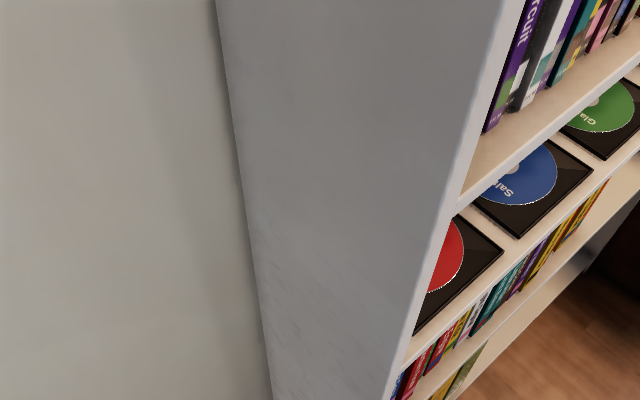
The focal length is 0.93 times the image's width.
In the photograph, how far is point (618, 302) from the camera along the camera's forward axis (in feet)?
4.558

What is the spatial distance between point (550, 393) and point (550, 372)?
4.7 centimetres

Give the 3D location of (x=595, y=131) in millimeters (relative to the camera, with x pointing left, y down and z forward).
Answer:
(-332, -83, 718)

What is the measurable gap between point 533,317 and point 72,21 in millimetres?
1164

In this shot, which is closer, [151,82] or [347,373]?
[151,82]

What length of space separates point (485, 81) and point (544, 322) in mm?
1236

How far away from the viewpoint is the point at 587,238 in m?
0.992

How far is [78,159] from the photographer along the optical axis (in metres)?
0.412

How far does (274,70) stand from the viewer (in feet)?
1.231

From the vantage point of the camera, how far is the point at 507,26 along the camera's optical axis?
0.230m

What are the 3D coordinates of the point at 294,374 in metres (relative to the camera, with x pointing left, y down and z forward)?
(0.034, 0.234, 0.797)

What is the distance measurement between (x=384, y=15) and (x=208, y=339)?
0.560 m

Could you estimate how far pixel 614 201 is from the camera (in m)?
1.038

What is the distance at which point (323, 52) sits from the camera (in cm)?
32.2

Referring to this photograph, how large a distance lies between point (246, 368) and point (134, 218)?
18.28 inches

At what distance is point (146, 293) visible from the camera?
0.576 meters

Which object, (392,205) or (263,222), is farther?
(263,222)

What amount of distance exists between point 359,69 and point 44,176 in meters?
0.233

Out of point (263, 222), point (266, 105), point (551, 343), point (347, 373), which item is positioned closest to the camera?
point (266, 105)

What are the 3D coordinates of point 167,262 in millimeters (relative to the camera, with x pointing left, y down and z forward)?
(145, 60, 567)

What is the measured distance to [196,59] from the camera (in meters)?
0.429

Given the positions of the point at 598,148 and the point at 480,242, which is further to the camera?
the point at 598,148

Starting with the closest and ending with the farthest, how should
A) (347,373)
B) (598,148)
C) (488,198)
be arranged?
1. (347,373)
2. (488,198)
3. (598,148)
